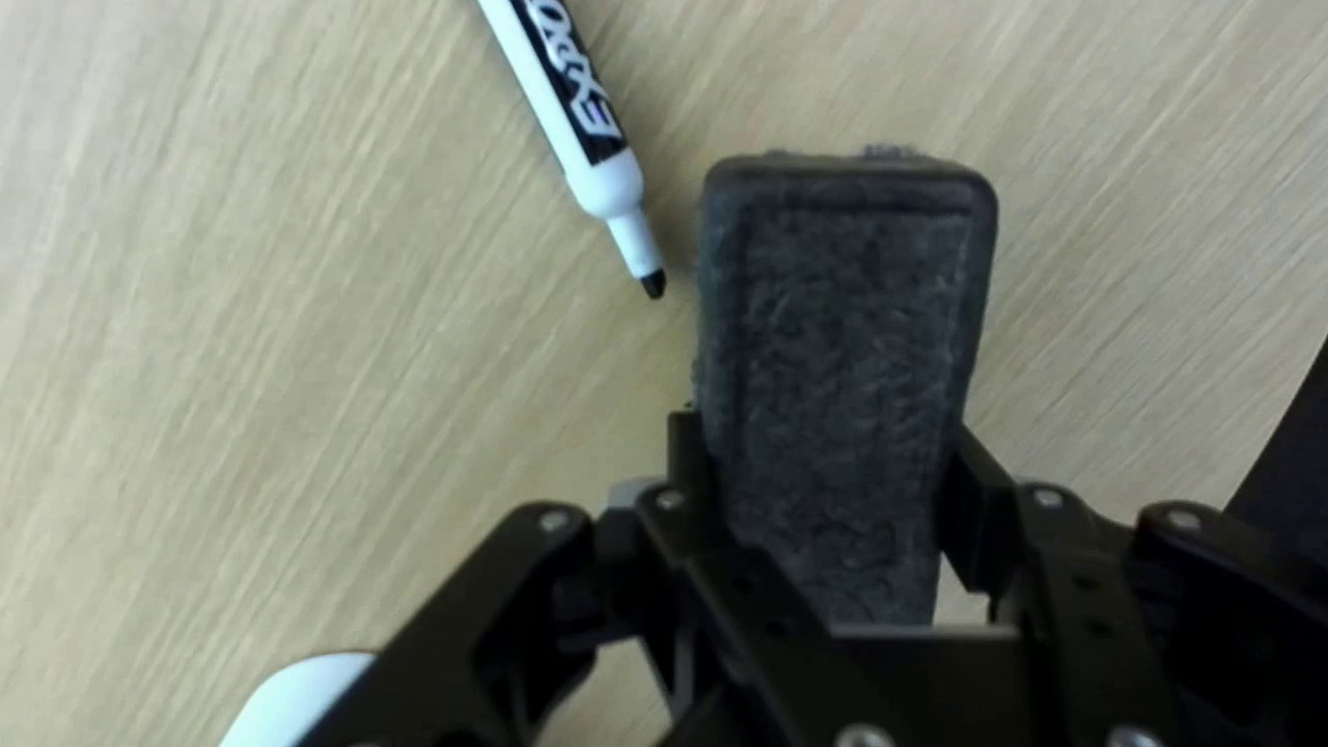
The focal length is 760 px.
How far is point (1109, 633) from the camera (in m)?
0.087
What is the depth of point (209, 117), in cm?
18.2
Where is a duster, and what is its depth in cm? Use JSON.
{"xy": [845, 364], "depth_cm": 13.8}
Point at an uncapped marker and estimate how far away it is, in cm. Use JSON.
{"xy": [571, 105], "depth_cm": 16.5}
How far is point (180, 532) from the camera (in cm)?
22.9
